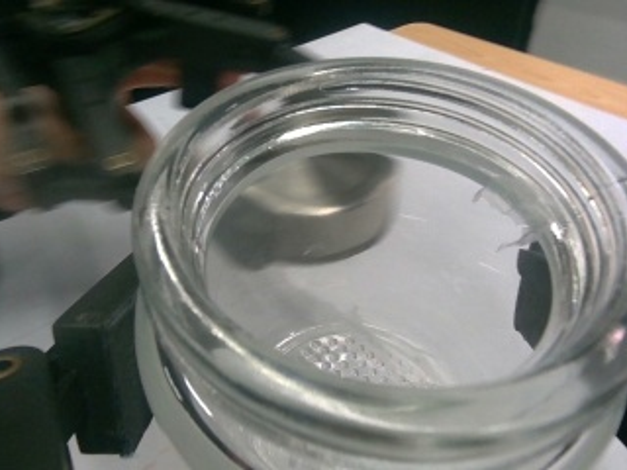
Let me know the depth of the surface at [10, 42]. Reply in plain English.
Relative to the camera, the surface at [10, 42] sits at a depth of 6 inches.
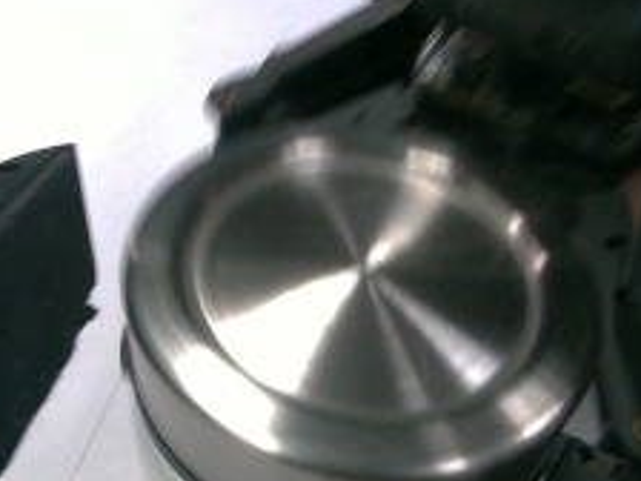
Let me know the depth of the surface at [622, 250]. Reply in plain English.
Relative to the camera, the surface at [622, 250] sits at a depth of 4 inches.
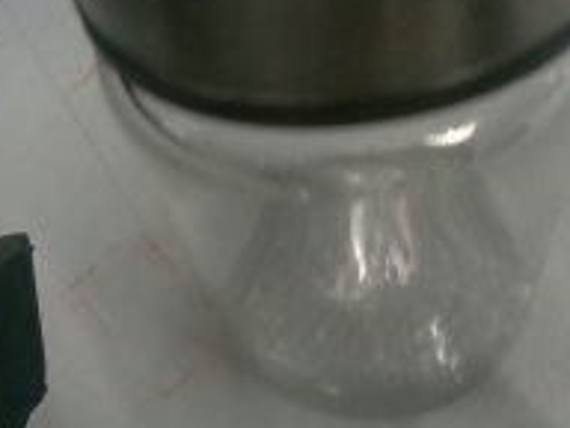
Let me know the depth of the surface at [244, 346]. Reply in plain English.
Relative to the camera, the surface at [244, 346] sits at a depth of 6 inches.
